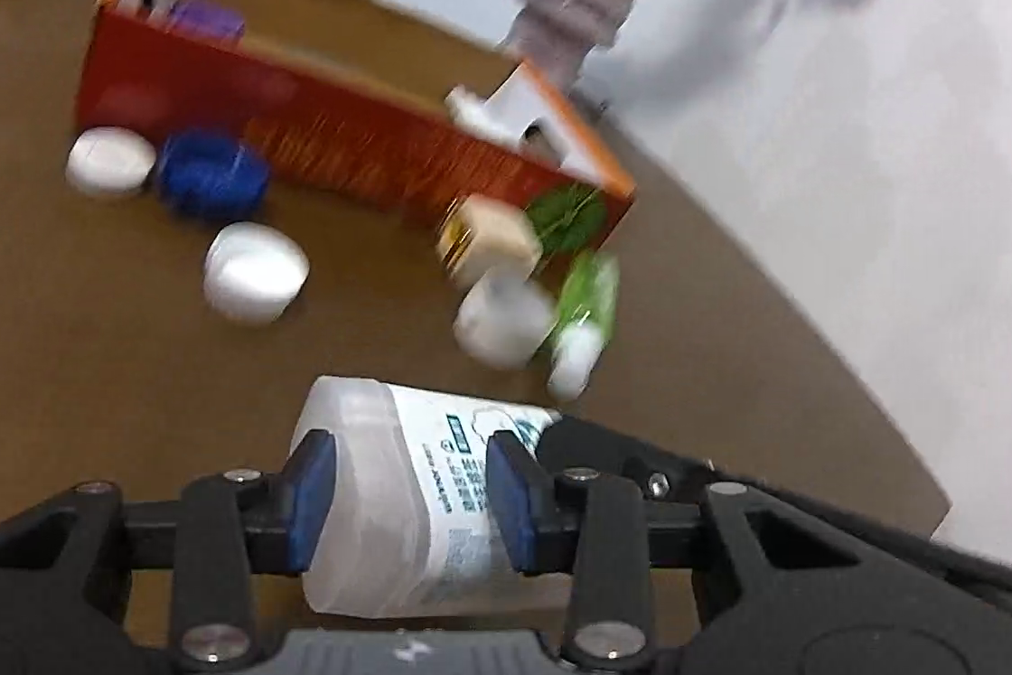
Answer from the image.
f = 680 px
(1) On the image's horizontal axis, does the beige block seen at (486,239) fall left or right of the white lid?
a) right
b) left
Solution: a
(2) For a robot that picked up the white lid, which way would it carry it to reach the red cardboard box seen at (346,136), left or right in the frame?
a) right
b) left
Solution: a
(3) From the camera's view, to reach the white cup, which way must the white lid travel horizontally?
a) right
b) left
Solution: a
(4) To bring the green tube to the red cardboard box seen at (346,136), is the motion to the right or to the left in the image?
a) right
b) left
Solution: b
